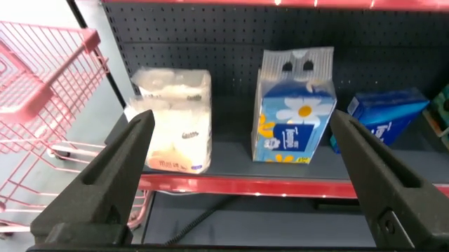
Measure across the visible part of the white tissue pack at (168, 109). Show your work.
True span ≈ 22.9 cm
Edges: (168, 69), (168, 170)
Apparent span = 170 - 69 = 101 px
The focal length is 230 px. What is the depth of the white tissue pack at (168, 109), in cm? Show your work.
Distance = focal length × true span / apparent span = 230 × 22.9 / 101 = 52.1 cm
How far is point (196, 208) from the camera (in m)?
0.893
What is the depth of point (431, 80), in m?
0.648
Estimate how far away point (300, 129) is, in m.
0.463
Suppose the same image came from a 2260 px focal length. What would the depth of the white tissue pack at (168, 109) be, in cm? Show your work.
Distance = focal length × true span / apparent span = 2260 × 22.9 / 101 = 512.4 cm
